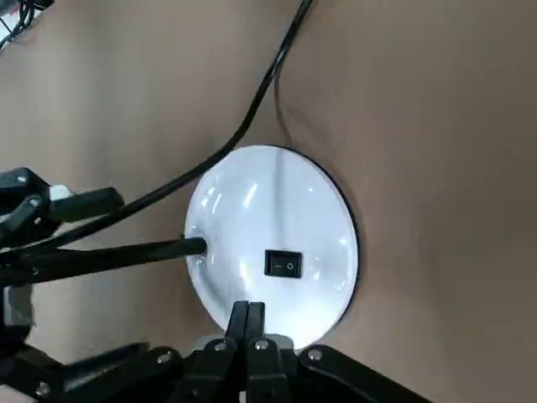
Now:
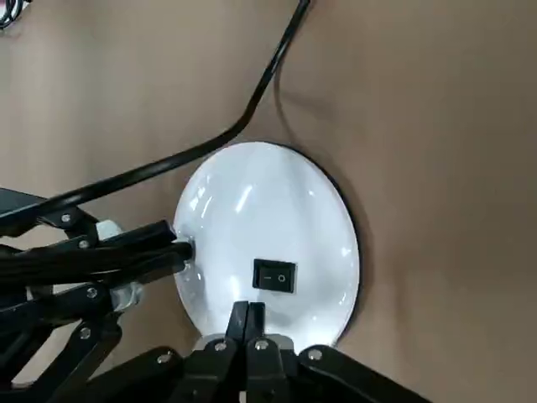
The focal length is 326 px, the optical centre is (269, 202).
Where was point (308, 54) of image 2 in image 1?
[308, 62]
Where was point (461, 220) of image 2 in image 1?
[446, 212]
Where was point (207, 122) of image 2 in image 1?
[215, 125]
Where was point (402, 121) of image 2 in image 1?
[393, 124]
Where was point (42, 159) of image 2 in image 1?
[55, 159]
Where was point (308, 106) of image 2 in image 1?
[308, 110]
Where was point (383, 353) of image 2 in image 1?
[379, 333]
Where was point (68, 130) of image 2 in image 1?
[80, 132]
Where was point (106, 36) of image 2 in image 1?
[115, 43]
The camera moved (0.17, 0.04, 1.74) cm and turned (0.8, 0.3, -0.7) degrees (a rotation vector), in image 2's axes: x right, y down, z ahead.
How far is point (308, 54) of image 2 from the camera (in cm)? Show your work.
Match in image 1: (308, 62)
Lens distortion: small
Corrected for the turn = (308, 62) rotated by (-0.8, -0.3, 0.7) degrees = (308, 68)
Parallax in y = 68 - 54 = 14 px
Pixels from centre = 68 - 202 = -134 px
Depth = (focal length · move down - pixels from centre · move ahead) / parallax = (326 · 0.04 - (-134) · 1.74) / 14 = (13.04 - (-233.16)) / 14 = 246.2 / 14 = 17.6 cm
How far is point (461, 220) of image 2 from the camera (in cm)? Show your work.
Match in image 1: (446, 212)
Lens distortion: small
Corrected for the turn = (446, 212) rotated by (-0.8, -0.3, 0.7) degrees = (444, 219)
Parallax in x = 444 - 461 = -17 px
Pixels from centre = 444 - 269 = 175 px
Depth = (focal length · move right - pixels from centre · move ahead) / parallax = (326 · 0.17 - 175 · 1.74) / (-17) = (55.42 - 304.5) / (-17) = -249.08 / (-17) = 14.7 cm
